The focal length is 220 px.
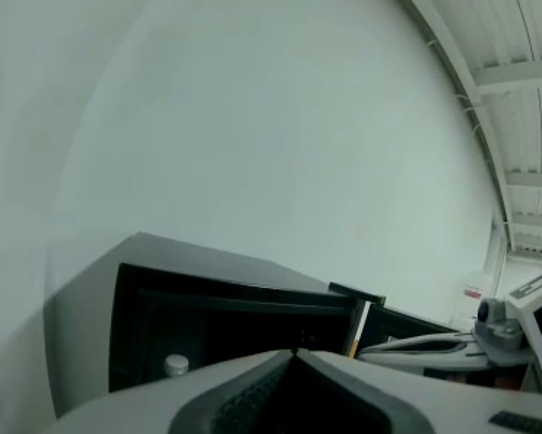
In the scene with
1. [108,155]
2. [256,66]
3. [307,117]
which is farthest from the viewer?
[307,117]

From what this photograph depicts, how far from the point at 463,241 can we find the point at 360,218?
1654 mm

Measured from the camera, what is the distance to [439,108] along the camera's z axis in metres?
1.224

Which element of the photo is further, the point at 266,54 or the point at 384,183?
the point at 384,183

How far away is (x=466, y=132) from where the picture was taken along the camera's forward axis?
1.557 metres

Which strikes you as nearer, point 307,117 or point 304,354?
point 304,354

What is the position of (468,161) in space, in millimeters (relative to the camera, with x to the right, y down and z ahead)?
(1786, -568, 1583)

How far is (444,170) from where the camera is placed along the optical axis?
1.281m

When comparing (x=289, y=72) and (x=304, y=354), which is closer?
(x=304, y=354)

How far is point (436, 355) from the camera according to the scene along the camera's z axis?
118 mm

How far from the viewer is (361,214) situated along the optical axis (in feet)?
2.801

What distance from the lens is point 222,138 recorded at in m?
0.575

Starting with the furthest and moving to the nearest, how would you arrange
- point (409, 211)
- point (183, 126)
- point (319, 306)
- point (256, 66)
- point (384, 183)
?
1. point (409, 211)
2. point (384, 183)
3. point (256, 66)
4. point (183, 126)
5. point (319, 306)

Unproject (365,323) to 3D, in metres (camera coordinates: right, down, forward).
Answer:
(0.156, 0.175, 0.318)

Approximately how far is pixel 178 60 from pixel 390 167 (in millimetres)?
918

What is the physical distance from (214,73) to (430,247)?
58.76 inches

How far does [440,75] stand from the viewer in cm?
125.6

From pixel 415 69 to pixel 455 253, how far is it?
4.883 feet

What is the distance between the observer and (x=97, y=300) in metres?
0.438

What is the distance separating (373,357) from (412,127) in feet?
4.185

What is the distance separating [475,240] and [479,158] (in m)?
0.922

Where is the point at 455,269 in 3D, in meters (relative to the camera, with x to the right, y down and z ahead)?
(1.656, 0.438, 1.569)

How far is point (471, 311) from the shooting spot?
1527mm
